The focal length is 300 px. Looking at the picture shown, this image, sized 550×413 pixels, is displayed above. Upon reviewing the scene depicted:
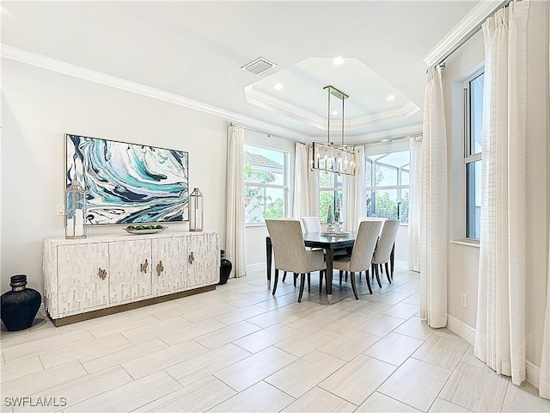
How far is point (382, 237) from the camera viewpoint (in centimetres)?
426

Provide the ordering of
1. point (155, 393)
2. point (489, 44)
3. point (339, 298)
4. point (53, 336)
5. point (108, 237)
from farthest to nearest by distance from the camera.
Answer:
point (339, 298), point (108, 237), point (53, 336), point (489, 44), point (155, 393)

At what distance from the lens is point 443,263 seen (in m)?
2.93

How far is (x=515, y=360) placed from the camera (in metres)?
1.96

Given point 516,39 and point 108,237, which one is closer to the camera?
point 516,39

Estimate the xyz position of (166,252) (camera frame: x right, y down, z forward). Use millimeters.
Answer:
(-1339, 566, 3752)

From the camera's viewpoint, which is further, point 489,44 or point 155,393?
point 489,44

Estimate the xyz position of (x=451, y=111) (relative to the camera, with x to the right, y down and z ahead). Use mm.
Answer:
(1708, -918, 2945)

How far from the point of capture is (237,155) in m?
5.07

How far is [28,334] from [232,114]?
3.83 metres

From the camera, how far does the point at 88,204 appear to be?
11.5 ft

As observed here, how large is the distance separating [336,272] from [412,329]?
8.90ft

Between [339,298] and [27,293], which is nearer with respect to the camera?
[27,293]

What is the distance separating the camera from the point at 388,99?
4.86m

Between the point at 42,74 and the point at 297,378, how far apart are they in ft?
12.6

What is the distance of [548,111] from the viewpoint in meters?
1.91

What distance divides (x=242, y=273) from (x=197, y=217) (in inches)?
48.6

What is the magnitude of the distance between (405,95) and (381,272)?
2.92 metres

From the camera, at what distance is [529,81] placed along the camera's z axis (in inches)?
79.7

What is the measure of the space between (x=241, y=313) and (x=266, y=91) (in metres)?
3.20

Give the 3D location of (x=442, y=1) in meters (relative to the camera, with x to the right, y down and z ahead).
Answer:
(1.24, -1.52, 2.26)

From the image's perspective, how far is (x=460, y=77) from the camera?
2828mm

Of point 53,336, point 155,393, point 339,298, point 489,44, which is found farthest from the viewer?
point 339,298
